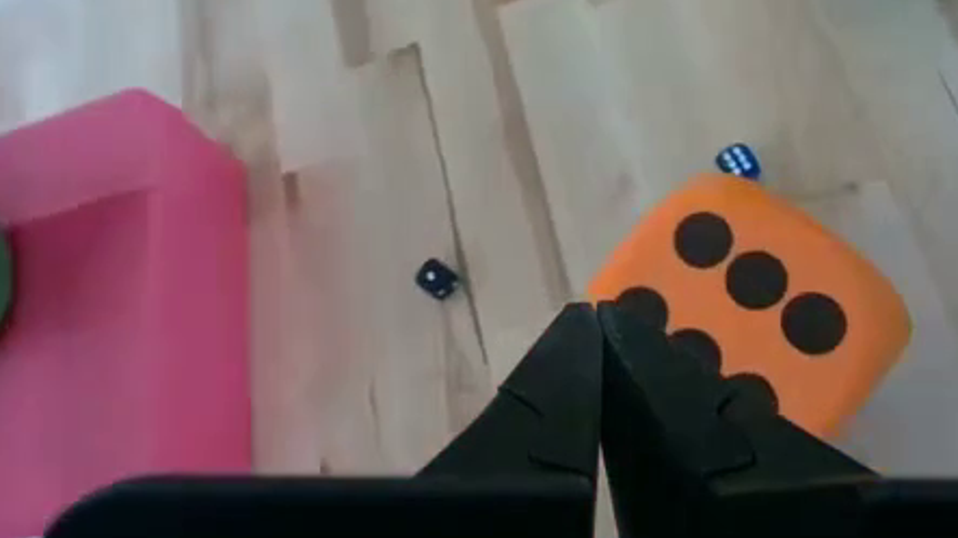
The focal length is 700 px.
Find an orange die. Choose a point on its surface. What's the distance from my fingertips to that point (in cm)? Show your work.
Where the fingertips would meet: pixel (598, 328), depth: about 11.0 cm
Orange die: pixel (755, 318), depth: about 19.5 cm
Forward = object depth - fingertip depth = 19.5 - 11.0 = 8.5 cm
Right of the fingertips: about 5.2 cm
Down from the fingertips: about 1.2 cm
Total distance = sqrt(forward^2 + right^2 + down^2) = sqrt(8.5^2 + 5.2^2 + 1.2^2) = 10.0 cm
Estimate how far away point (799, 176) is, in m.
0.282
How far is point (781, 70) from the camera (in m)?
0.297
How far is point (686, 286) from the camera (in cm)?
20.3
